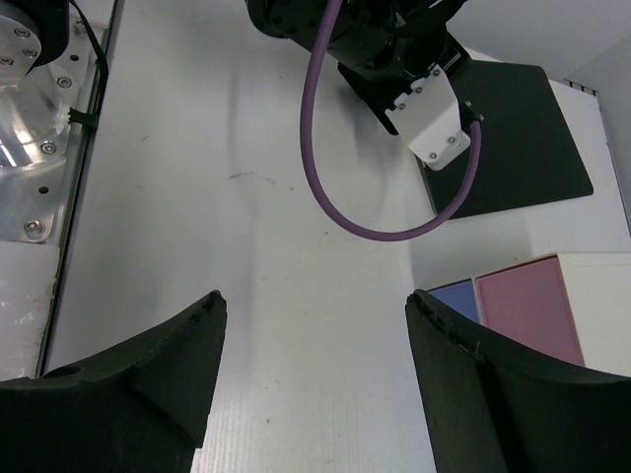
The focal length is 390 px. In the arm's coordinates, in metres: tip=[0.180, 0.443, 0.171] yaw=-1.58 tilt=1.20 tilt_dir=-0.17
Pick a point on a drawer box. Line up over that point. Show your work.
Drawer box: pixel (523, 306)
Spot straight below the gripper: (230, 337)
Error right in the picture: about 0.185 m
Error up in the picture: about 0.017 m
Picture right, in the arm's axes = (cos(yaw), sin(yaw)) = (cos(-1.58), sin(-1.58)) = (-0.009, -1.000)
Picture up, in the arm's axes = (-sin(yaw), cos(yaw)) = (1.000, -0.009)
Move = error right * picture right + error up * picture up = 0.185 * (-0.009, -1.000) + 0.017 * (1.000, -0.009) = (0.015, -0.185) m
Target = tip + move = (0.180, 0.443) + (0.015, -0.185) = (0.195, 0.258) m
Length of the move = sqrt(0.015^2 + (-0.185)^2) = 0.186 m
Lined up before the move (within 0.02 m)? 0.186 >= 0.02, so no
